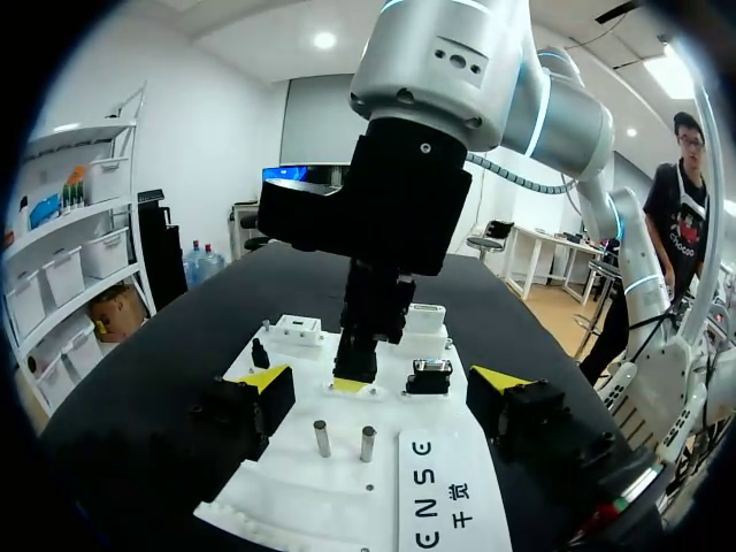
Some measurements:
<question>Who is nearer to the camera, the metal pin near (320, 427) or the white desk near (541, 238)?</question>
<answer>The metal pin.</answer>
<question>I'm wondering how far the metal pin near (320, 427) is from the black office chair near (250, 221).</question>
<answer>222.1 cm.</answer>
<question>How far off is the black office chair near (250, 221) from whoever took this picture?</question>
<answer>192.9 cm.</answer>
